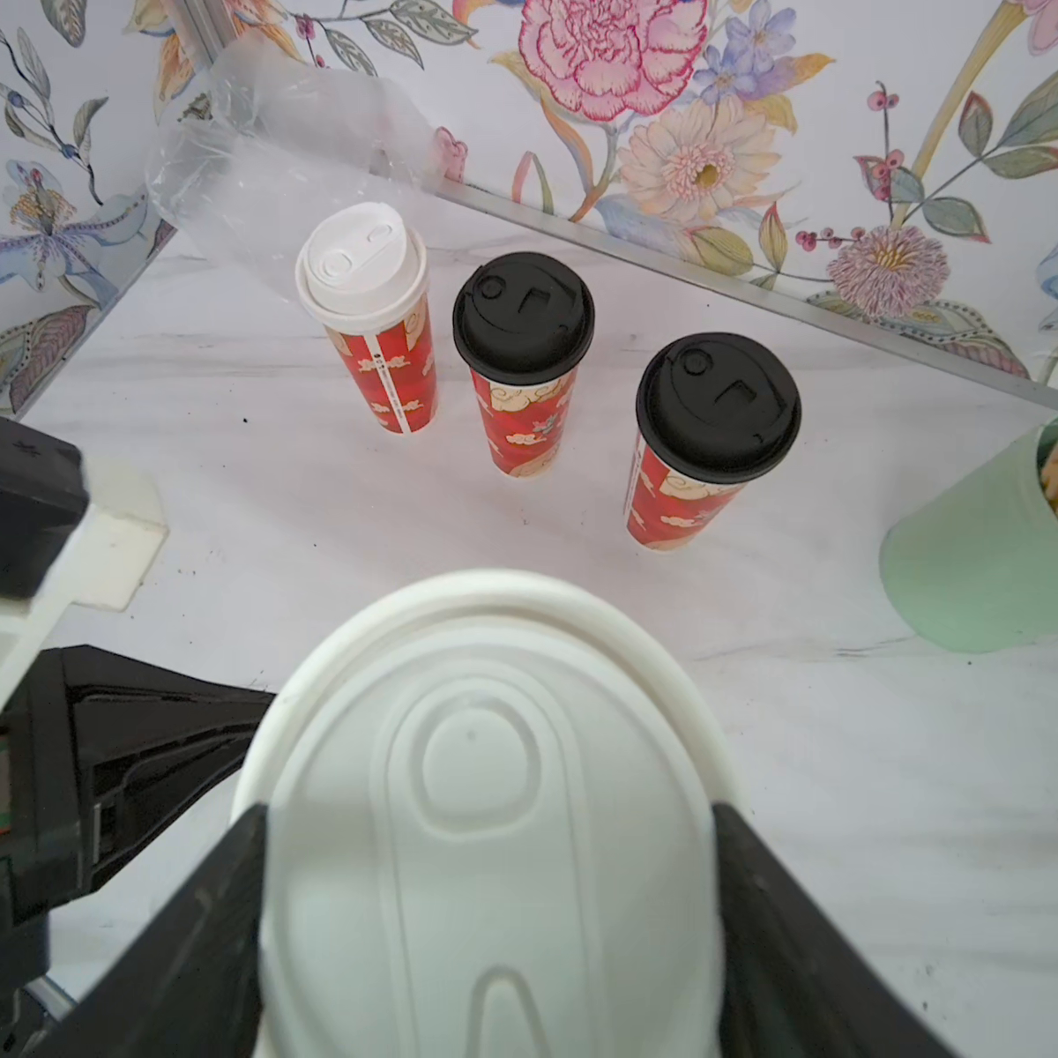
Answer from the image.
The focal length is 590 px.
Question: Am I right that the white-lidded cup at 360,273 is wider than 5.2 centimeters?
Answer: Yes

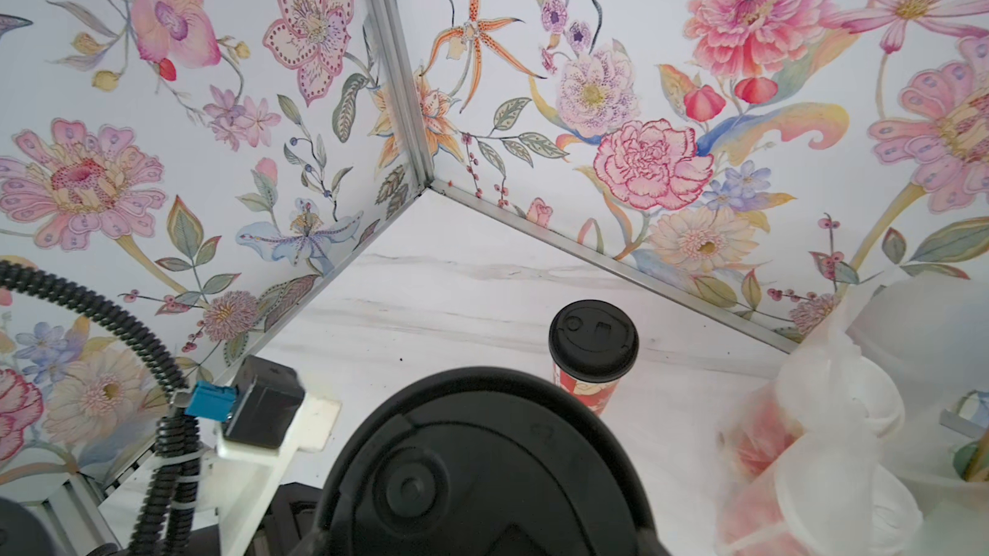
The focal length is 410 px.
Question: Am I right that the lid at 595,332 is wider than 20 centimeters?
Answer: No

